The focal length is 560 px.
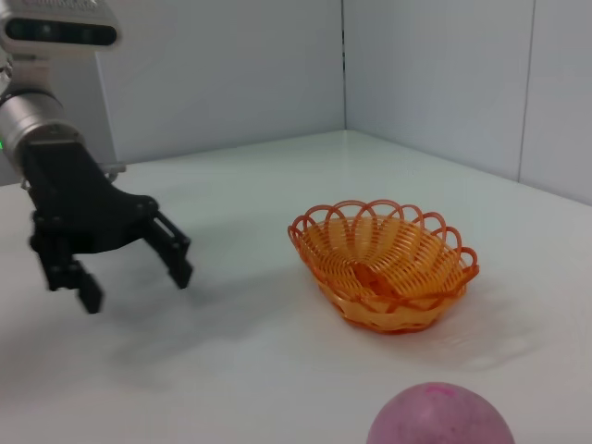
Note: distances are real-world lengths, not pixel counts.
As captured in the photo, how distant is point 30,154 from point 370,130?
64.4 cm

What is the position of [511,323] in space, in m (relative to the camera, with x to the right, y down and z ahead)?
(0.145, 0.069, 0.390)

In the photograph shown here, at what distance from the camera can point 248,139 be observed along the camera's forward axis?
3.103ft

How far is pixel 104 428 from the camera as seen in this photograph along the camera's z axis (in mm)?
315

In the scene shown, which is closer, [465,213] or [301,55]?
[465,213]

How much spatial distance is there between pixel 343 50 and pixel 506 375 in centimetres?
74.3

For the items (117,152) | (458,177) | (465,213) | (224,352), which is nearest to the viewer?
(224,352)

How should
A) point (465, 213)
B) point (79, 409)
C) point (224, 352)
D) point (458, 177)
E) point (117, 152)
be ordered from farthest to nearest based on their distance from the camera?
point (117, 152) → point (458, 177) → point (465, 213) → point (224, 352) → point (79, 409)

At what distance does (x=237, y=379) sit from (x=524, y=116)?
47.5 cm

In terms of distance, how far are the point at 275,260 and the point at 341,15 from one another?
592mm

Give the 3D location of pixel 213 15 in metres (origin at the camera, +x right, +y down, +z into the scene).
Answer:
(-0.135, -0.317, 0.860)

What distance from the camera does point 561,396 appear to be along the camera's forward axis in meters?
0.317

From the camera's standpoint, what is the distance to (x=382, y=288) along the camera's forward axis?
42.9cm

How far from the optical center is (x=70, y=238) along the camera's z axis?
375 millimetres

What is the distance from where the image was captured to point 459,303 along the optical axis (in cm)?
41.7

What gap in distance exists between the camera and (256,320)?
16.19 inches

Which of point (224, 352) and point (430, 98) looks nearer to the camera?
point (224, 352)

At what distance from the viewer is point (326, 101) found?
3.238ft

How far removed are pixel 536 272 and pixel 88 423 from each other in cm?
34.8

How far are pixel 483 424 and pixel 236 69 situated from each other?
765mm

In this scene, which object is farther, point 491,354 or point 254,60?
point 254,60

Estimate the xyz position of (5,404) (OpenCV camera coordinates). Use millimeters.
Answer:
(-178, 109, 340)

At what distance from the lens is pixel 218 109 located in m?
0.909
